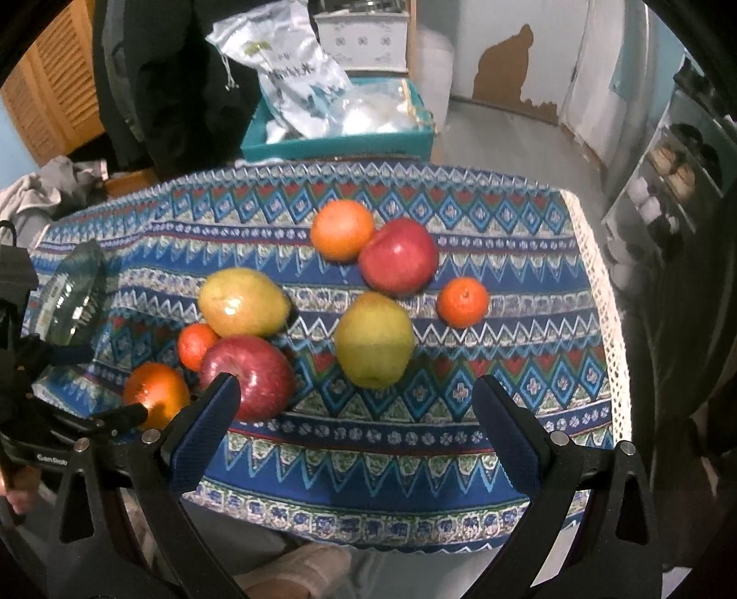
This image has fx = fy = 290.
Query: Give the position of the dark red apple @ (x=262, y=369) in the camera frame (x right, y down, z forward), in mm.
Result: (-65, 49, 186)
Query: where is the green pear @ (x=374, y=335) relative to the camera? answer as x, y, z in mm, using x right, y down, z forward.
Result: (13, 27, 203)
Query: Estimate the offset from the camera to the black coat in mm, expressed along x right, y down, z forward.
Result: (-395, -434, 519)
